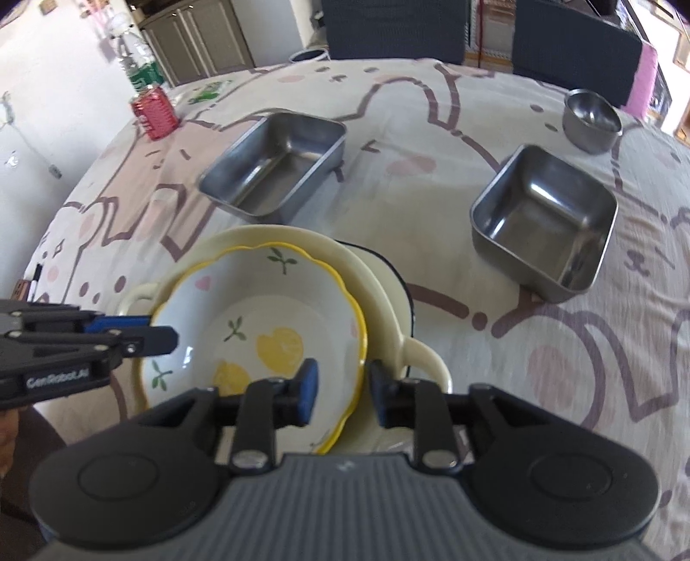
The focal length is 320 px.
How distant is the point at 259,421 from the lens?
0.070 meters

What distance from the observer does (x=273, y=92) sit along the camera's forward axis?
1.458ft

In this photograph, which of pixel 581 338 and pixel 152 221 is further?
pixel 152 221

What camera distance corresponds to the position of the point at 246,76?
0.507m

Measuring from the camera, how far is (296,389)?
94mm

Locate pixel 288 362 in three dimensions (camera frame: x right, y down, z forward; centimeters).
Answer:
(-3.2, 4.0, 17.9)

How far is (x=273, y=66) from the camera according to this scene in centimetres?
50.3

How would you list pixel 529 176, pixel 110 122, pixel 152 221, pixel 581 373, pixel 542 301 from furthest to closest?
pixel 110 122 → pixel 152 221 → pixel 529 176 → pixel 542 301 → pixel 581 373

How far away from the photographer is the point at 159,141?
0.449m

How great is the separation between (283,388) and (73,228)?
1.845 ft

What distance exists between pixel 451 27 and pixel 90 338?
3.203 feet

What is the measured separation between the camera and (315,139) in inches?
12.80

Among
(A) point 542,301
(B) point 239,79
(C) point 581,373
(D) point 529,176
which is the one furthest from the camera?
(B) point 239,79

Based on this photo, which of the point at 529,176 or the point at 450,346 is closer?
the point at 450,346

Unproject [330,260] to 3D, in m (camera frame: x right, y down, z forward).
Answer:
(-0.008, -0.018, 0.179)

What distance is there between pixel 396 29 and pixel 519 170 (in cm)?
72.8

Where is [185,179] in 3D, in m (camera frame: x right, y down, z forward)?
(-0.214, -0.151, 0.373)

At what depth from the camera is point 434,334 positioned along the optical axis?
0.231m

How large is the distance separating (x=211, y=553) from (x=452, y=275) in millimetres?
249

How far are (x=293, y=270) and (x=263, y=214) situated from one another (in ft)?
0.319

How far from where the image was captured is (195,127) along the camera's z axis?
0.439 m

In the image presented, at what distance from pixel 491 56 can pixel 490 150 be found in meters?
1.825
